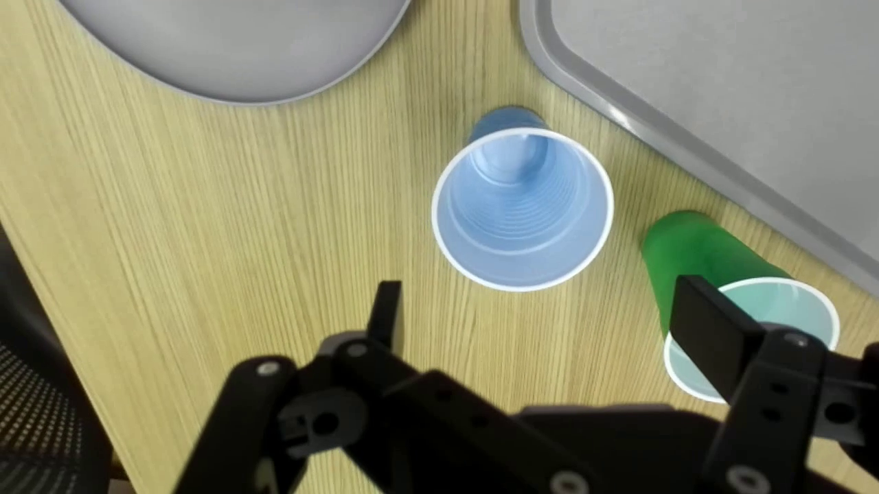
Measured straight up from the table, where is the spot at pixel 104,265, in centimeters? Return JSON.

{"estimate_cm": 0.0}

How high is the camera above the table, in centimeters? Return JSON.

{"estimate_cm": 35.4}

